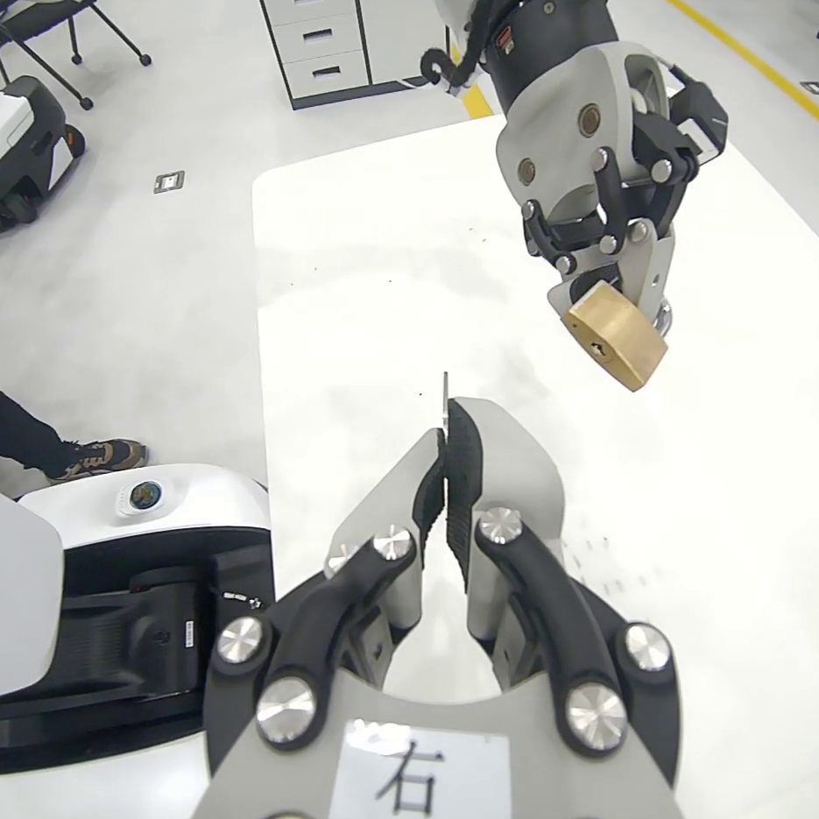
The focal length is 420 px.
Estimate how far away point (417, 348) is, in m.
0.398
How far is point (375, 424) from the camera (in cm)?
36.9
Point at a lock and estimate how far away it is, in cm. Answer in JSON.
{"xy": [618, 335], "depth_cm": 18.0}
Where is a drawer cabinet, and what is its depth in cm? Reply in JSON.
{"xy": [318, 38], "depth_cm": 167.1}
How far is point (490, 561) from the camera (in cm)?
8.2
